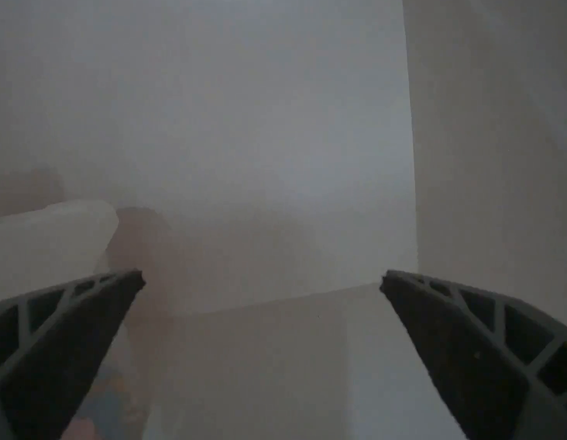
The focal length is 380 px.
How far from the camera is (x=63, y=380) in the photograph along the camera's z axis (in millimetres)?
76

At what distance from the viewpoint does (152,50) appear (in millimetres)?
416

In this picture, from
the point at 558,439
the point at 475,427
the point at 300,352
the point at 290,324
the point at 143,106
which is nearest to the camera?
the point at 558,439

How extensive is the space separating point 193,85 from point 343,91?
7.38 inches

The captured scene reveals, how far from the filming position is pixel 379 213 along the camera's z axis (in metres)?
0.533

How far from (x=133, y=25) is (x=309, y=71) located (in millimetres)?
218

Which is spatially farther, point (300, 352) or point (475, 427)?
point (300, 352)

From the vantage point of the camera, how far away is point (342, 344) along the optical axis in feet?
1.586

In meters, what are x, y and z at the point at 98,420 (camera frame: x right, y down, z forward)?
(-0.162, 0.181, 0.320)

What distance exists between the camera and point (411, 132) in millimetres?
486

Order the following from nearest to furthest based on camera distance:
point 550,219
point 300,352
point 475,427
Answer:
point 475,427, point 550,219, point 300,352

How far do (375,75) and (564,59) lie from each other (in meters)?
0.263

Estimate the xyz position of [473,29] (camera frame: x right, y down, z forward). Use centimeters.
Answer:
(16.5, -16.0, 29.7)

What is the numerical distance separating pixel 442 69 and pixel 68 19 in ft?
1.407

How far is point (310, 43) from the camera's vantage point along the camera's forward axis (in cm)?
42.7

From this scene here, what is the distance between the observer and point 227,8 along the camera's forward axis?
0.402m

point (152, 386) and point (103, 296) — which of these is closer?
point (103, 296)

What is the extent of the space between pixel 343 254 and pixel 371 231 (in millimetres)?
53

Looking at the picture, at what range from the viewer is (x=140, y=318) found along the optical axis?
57.7cm

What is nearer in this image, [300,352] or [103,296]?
[103,296]

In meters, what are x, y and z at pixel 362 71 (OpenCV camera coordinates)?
(0.099, -0.180, 0.447)

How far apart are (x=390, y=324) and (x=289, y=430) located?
19.2cm

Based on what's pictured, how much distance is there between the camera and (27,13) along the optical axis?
38.1cm
